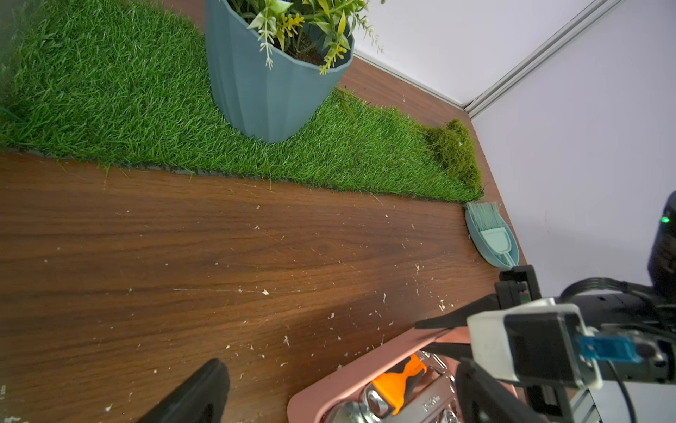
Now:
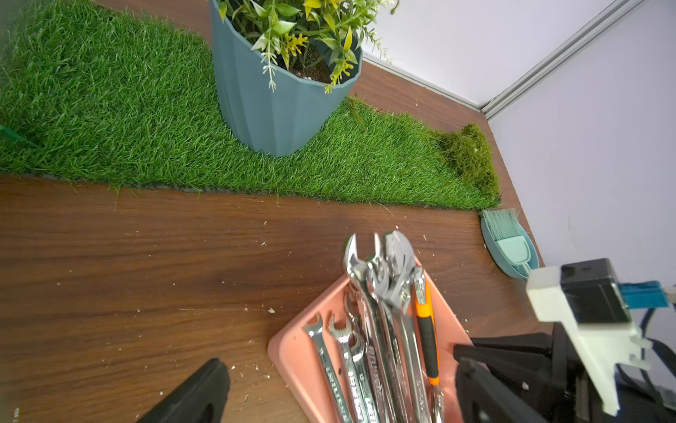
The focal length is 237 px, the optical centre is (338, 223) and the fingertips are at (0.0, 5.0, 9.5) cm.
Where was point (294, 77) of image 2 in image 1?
[290, 58]
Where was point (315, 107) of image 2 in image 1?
[308, 91]
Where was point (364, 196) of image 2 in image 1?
[355, 185]
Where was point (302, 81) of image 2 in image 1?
[297, 63]
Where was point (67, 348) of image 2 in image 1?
[56, 326]
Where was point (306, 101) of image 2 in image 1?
[300, 84]
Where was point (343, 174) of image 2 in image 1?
[334, 162]
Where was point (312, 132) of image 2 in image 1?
[304, 120]
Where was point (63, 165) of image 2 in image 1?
[49, 140]
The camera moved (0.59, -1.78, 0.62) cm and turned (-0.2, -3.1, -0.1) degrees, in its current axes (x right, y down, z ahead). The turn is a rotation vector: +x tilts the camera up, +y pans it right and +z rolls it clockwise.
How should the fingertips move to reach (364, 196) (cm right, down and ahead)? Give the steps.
Match in image 1: (355, 185)
Lens distortion: small, but non-square pixels can throw off triangulation
Depth by eye ≈ 33.9 cm
Right of the camera ≈ 3.8 cm
Down from the camera ≈ -3.6 cm
Offset = (right, down, depth) − fingertips = (3.8, -3.6, 33.9) − (0.0, 5.0, 9.5) = (3.8, -8.6, 24.4) cm
If I closed now, would that point be between the fingertips? no
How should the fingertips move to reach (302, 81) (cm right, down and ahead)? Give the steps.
Match in image 1: (297, 63)
Lens distortion: small, but non-square pixels can throw off triangulation
Depth by eye ≈ 18.7 cm
Right of the camera ≈ -2.8 cm
Down from the camera ≈ -10.5 cm
Offset = (right, down, depth) − fingertips = (-2.8, -10.5, 18.7) − (0.0, 5.0, 9.5) = (-2.8, -15.5, 9.2) cm
If I closed now, would that point be between the fingertips? no
